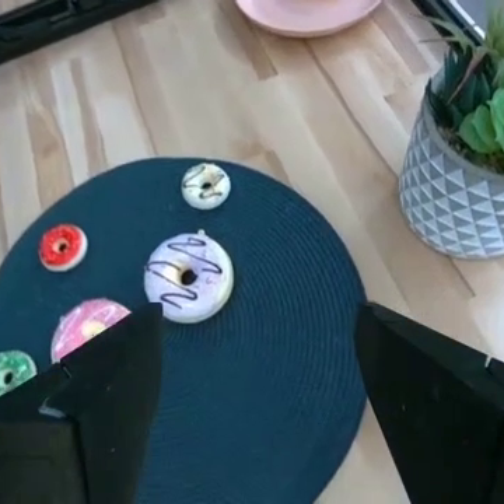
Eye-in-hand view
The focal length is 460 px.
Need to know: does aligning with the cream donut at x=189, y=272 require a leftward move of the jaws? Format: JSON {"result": true}
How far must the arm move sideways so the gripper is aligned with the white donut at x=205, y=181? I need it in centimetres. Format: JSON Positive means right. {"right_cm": -3.2}
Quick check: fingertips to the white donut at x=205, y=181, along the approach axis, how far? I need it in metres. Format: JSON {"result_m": 0.363}
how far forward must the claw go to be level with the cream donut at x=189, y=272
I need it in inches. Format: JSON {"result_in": 11.6}
